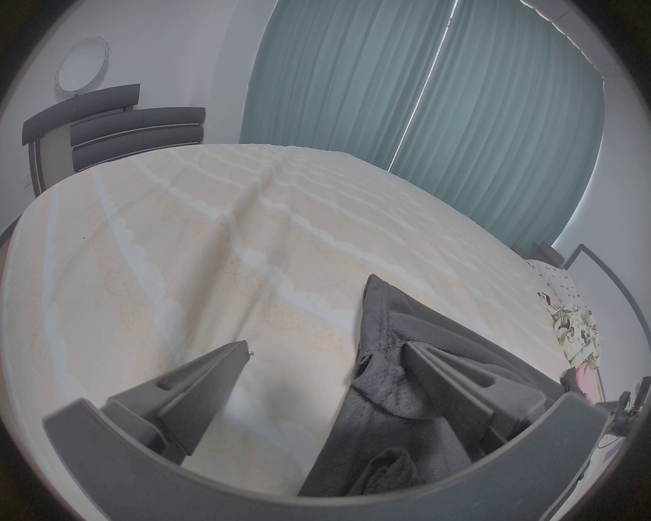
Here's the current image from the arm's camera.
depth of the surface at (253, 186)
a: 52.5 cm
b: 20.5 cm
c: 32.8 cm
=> b
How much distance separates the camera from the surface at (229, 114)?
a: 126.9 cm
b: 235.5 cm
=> a
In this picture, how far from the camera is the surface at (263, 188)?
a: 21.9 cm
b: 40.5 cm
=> a
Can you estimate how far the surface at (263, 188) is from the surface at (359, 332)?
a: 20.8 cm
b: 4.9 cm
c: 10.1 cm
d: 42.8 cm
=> a
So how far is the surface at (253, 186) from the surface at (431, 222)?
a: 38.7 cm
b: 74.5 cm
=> a
